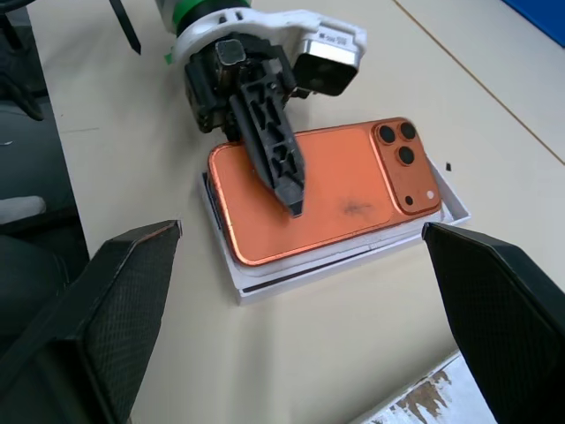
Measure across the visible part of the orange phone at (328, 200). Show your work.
Actual span: about 7.2 cm
Edges: (308, 131), (340, 240)
Apparent span = sqrt((340 - 308)^2 + (240 - 131)^2) = 114 px
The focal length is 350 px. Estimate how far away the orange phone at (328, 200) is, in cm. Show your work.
Depth = focal length * actual span / apparent span = 350 * 7.2 / 114 = 22.1 cm
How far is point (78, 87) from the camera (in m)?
0.260
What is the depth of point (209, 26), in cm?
18.5
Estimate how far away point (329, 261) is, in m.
0.218
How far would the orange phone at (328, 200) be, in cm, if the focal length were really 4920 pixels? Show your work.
Depth = focal length * actual span / apparent span = 4920 * 7.2 / 114 = 310.7 cm
